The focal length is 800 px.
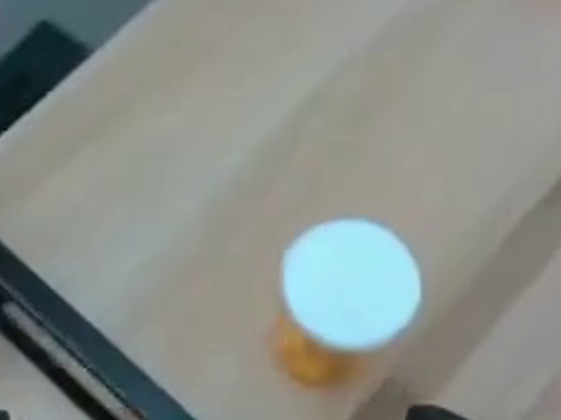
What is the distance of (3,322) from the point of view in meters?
0.460

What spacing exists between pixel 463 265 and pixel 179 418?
0.141 meters

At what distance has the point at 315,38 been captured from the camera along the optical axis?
1.291 feet

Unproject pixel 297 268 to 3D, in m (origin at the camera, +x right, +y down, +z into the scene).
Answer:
(0.005, 0.020, 0.273)

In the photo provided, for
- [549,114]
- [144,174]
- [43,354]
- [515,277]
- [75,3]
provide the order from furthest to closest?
1. [75,3]
2. [515,277]
3. [43,354]
4. [549,114]
5. [144,174]

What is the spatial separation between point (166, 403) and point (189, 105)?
0.148 m

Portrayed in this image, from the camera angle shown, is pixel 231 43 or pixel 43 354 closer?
pixel 231 43

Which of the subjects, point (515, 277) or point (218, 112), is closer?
point (218, 112)

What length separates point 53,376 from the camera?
1.476ft

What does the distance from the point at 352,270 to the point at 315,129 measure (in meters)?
0.112

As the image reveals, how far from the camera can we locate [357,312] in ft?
0.880

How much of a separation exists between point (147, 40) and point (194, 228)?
0.327 ft

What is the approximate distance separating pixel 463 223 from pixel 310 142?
7.4cm

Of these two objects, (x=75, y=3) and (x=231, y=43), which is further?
(x=75, y=3)

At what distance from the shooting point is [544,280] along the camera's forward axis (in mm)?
517

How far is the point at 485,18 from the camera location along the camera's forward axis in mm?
409

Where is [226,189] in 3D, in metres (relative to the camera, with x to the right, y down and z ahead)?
(-0.025, -0.009, 0.353)

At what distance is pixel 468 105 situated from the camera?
38.6 cm

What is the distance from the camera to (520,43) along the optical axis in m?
0.404

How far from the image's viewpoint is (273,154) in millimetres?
364

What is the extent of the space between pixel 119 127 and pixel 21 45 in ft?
4.218

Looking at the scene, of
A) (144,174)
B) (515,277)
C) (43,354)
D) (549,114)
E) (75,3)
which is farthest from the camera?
(75,3)

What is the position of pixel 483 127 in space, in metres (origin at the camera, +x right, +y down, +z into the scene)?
(0.087, -0.035, 0.381)
